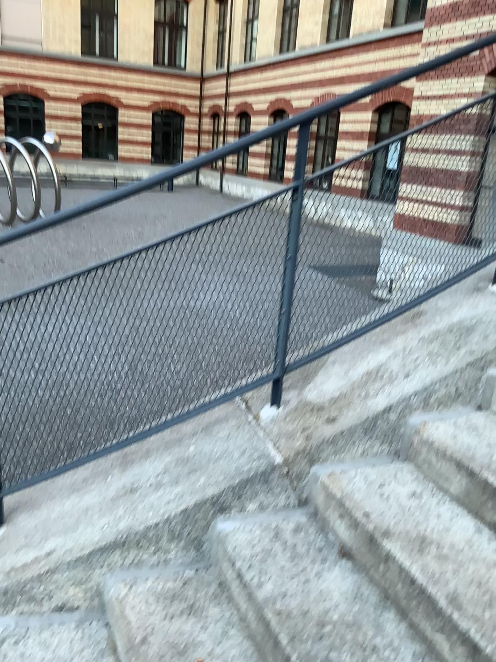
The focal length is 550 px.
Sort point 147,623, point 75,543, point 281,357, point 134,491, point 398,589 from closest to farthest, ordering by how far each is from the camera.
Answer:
1. point 398,589
2. point 147,623
3. point 75,543
4. point 134,491
5. point 281,357

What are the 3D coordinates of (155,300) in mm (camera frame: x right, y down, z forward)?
(-293, -75, 1746)

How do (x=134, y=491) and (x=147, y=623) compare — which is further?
(x=134, y=491)

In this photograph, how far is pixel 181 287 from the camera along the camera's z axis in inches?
69.1

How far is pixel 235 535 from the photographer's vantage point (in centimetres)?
168

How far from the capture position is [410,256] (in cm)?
199

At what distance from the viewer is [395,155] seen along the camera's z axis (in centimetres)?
183

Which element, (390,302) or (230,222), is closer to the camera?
(230,222)

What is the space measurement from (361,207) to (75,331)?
3.36 feet

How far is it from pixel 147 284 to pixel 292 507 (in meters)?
0.84

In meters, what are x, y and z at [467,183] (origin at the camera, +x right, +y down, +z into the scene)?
(0.81, -0.51, 2.01)

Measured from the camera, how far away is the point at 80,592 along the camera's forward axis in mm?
1638

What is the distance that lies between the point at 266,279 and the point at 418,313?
29.9 inches

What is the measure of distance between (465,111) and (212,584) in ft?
5.74

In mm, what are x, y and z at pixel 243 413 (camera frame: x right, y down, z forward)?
(-15, 332, 2025)

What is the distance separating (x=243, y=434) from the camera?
6.22 feet

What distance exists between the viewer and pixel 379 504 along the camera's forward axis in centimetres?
161

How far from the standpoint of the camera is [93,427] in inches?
72.9

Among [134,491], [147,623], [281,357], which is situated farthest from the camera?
[281,357]

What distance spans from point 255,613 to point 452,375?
3.22ft

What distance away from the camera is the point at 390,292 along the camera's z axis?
202 centimetres

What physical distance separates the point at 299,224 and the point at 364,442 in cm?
74

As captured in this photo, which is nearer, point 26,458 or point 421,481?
point 421,481
